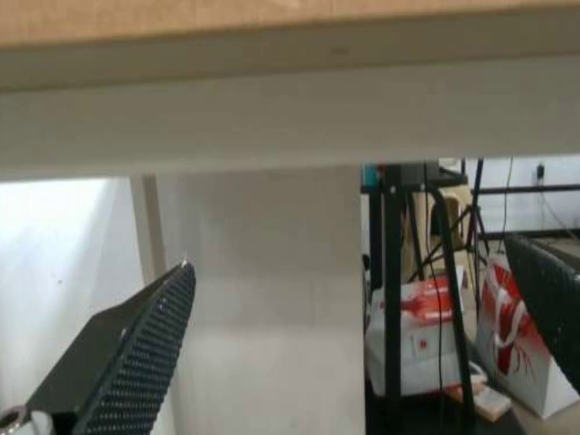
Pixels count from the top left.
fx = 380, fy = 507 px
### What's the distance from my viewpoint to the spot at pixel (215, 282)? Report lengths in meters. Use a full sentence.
Relative to the camera, the spot at pixel (215, 282) sits at a depth of 0.880 meters.

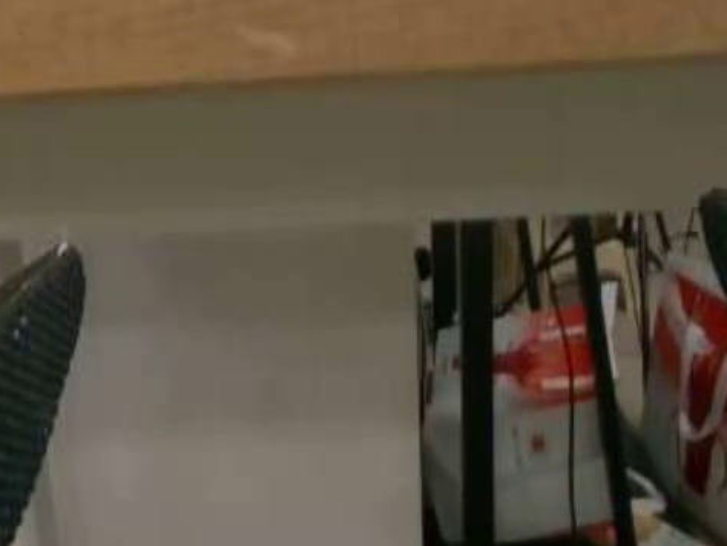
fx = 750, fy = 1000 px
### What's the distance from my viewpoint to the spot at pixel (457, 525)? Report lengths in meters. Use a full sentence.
Relative to the camera, the spot at pixel (457, 525) sits at a depth of 1.133 meters.

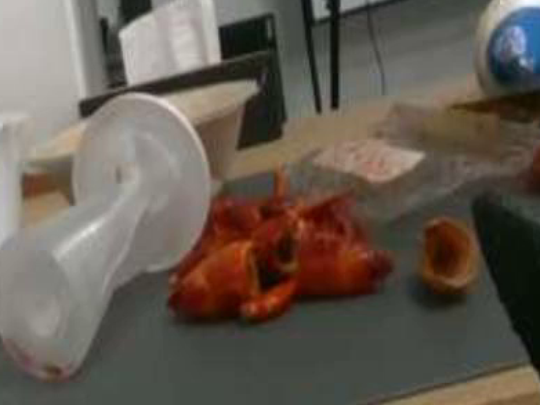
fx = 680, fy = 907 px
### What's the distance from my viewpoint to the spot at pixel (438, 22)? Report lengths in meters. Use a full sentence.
Relative to the camera, the spot at pixel (438, 22) sits at a depth of 3.142 meters.

